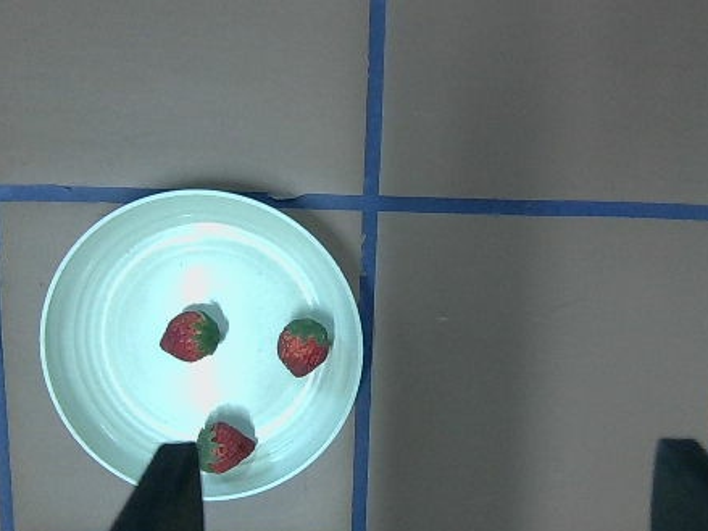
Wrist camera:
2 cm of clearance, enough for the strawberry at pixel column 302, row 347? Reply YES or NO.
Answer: NO
